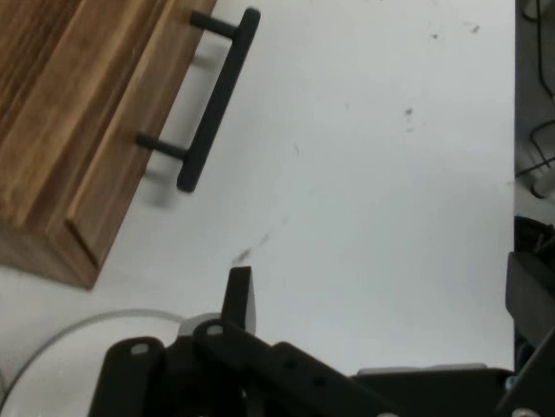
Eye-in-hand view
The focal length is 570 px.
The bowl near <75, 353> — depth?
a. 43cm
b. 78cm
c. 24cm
a.
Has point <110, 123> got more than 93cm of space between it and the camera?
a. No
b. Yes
a.
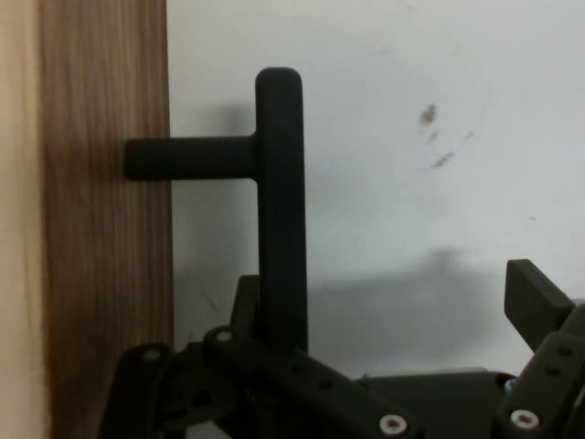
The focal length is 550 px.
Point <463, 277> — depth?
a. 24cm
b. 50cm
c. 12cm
a.
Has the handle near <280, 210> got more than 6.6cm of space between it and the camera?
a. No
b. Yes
b.
